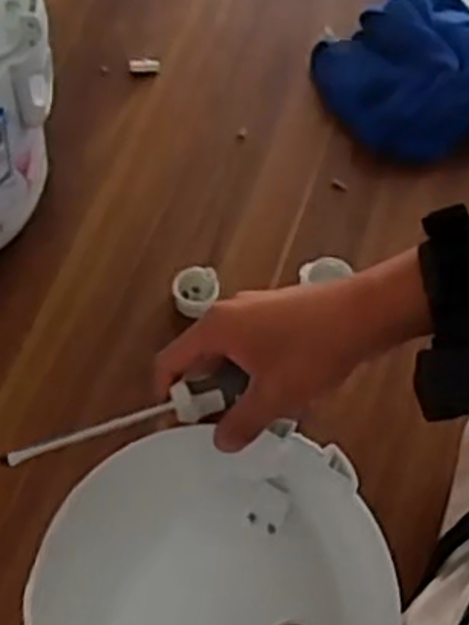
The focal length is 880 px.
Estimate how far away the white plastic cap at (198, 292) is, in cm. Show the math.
Edge pixels: (195, 265), (195, 319)
Actual size ≈ 4.2 cm
Size in pixels = 319 − 265 = 54 px
Depth = focal length × actual size / size in pixels = 880 × 4.2 / 54 = 68.4 cm
